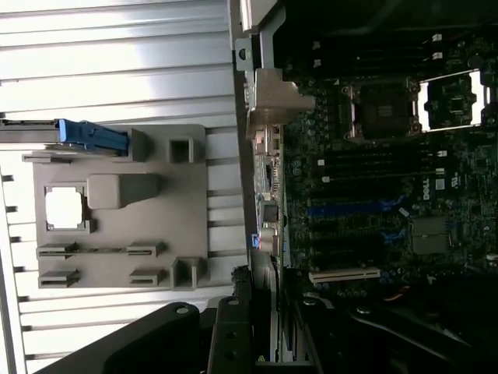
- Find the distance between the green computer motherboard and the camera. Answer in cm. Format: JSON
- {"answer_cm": 37.7}
